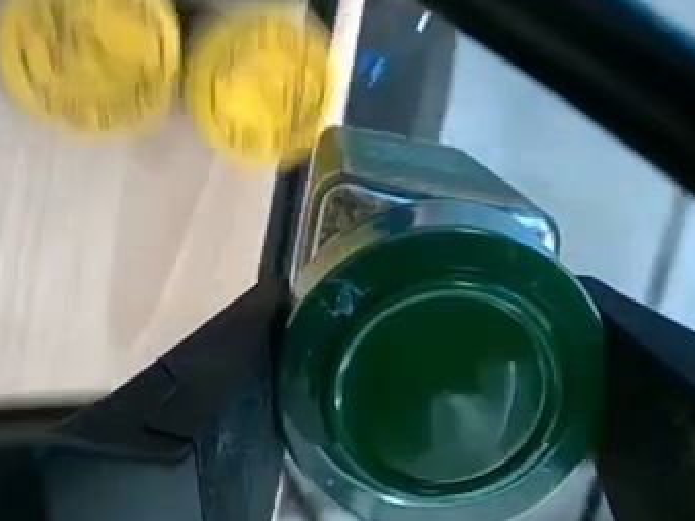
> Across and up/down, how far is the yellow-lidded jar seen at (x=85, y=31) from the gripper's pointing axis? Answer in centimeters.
8.6 centimeters to the left, 3.4 centimeters up.
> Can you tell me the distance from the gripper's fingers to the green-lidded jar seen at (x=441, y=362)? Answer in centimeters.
2.3 centimeters.
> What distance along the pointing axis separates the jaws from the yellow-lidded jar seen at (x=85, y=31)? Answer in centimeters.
8.4 centimeters.
